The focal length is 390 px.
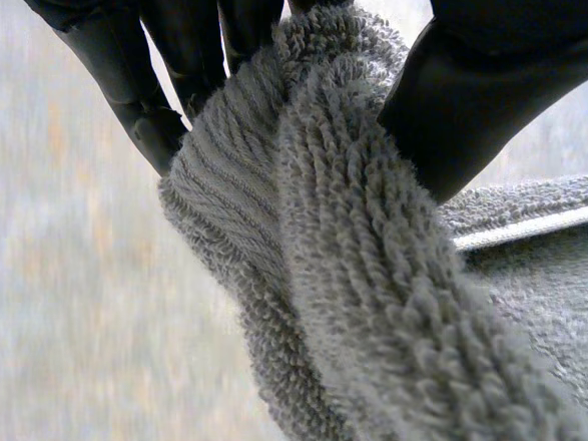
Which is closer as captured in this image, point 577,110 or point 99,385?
point 99,385

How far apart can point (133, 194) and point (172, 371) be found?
270 millimetres

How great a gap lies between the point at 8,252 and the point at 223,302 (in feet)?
0.987

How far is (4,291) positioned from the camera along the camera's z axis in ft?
1.740

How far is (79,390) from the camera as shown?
21.08 inches

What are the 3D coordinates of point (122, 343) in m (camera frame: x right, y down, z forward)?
(-0.244, 0.175, 0.563)

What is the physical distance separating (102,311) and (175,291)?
102mm

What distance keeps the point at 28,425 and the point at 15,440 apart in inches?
0.79

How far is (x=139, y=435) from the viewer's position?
0.547 m

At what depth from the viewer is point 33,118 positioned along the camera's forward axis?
57.6 cm

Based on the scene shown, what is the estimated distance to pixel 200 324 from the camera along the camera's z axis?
601 millimetres

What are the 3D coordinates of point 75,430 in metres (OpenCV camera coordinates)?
(-0.291, 0.281, 0.525)

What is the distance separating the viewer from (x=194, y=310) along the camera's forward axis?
23.70 inches

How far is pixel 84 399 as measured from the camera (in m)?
0.535

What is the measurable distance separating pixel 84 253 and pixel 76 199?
0.079 metres

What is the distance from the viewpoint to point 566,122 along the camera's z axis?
2.742 feet

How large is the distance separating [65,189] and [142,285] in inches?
6.93

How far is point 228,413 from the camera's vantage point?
589 mm

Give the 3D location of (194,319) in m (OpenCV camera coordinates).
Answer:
(-0.151, 0.150, 0.600)
